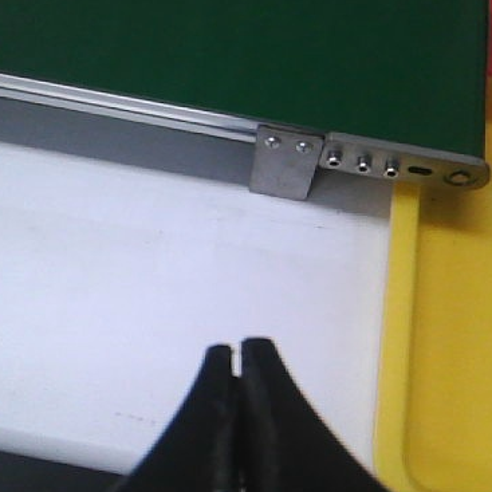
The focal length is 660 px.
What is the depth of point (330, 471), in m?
0.074
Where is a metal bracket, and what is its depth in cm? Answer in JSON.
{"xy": [287, 154], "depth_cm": 33.3}
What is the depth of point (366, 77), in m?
0.331
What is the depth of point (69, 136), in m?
0.390
